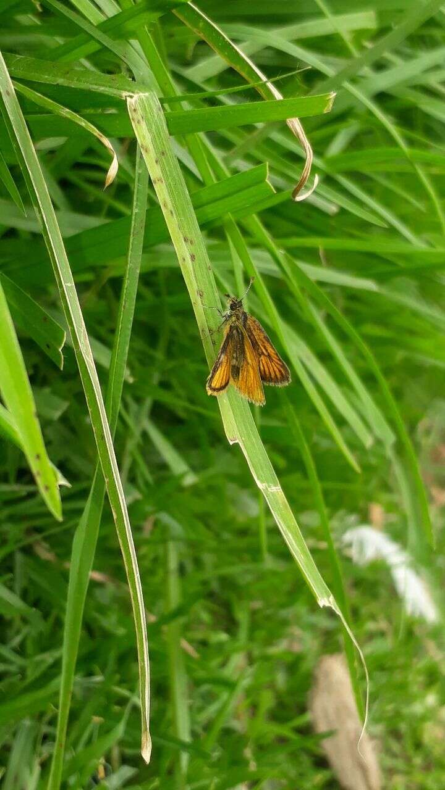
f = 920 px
**Distance from the butterfly seen at (245, 355) to the narrow green leaf seen at (246, 113) (cm)? Round it. Digits only.**
4

